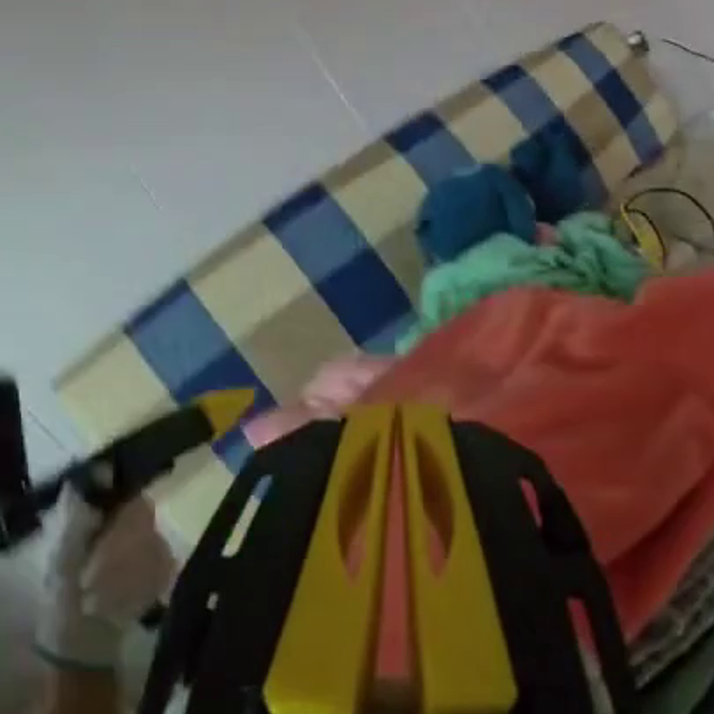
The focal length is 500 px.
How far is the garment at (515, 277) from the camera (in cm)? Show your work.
True size ≈ 44.3 cm
Edge pixels: (418, 300), (633, 250)
Size in pixels = √((633 − 418)² + (300 − 250)²) = 221 px
Depth = focal length × true size ÷ size in pixels = 500 × 44.3 ÷ 221 = 100.2 cm
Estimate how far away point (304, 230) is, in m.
1.015
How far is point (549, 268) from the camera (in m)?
0.909
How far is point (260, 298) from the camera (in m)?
0.988
